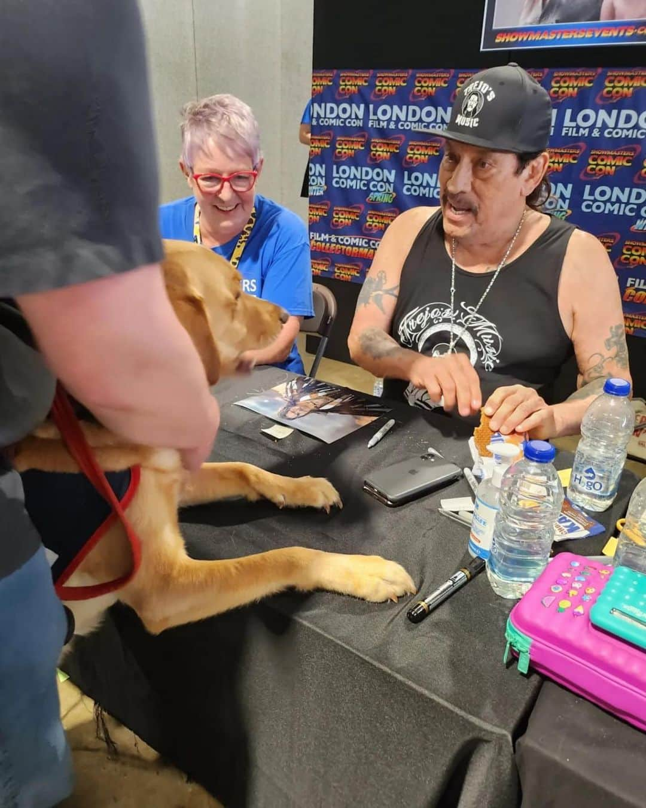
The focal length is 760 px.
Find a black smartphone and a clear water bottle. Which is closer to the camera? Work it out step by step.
Black smartphone: at (410, 479), depth ~ 111.4 cm
Clear water bottle: at (524, 521), depth ~ 93.7 cm
Depths: 93.7 < 111.4
Answer: clear water bottle
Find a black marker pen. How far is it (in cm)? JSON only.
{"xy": [445, 591], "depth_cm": 90.7}
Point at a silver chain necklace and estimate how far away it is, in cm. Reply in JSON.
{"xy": [484, 294], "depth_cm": 156.5}
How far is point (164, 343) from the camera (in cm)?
65.1
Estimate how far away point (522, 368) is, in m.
1.55
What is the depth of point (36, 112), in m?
0.56
